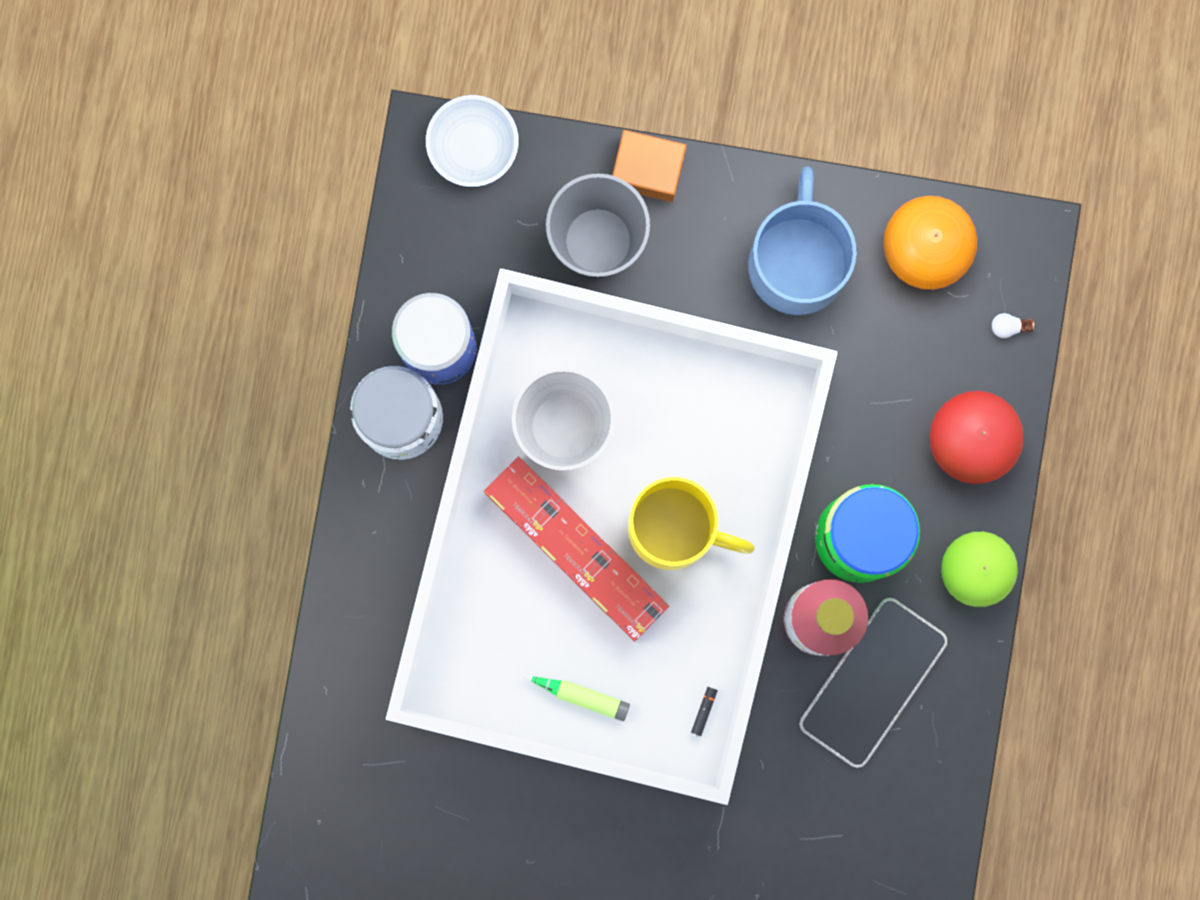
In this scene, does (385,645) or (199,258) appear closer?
(385,645)

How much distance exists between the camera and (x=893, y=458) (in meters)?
2.312

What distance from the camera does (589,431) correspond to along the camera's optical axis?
230.7cm

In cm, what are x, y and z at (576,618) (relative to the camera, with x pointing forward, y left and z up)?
(229.7, 2.1, -14.9)

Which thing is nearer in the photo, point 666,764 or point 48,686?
point 666,764

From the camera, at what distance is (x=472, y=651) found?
7.530ft

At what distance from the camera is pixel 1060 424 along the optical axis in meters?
3.069

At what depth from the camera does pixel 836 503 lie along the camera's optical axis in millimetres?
2194

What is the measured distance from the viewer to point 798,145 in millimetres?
3096

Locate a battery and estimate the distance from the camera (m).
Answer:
[704, 711], 2.280 m

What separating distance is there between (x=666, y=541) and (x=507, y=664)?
178 mm

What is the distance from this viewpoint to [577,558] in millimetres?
2263

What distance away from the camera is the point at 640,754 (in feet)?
7.506

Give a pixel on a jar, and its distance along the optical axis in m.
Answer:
(867,534), 2.173 m

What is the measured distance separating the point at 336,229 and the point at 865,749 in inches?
43.54

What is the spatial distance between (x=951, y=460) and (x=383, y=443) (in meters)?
0.491

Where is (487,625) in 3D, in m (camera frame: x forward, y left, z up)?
(2.297, 0.099, -0.155)

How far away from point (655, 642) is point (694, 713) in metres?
0.071
